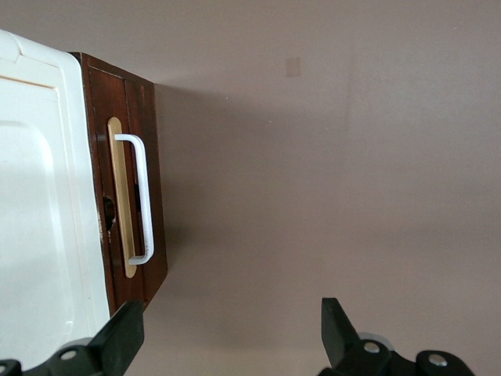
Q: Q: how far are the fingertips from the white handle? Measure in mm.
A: Distance from the claw tips to the white handle is estimated at 282 mm.
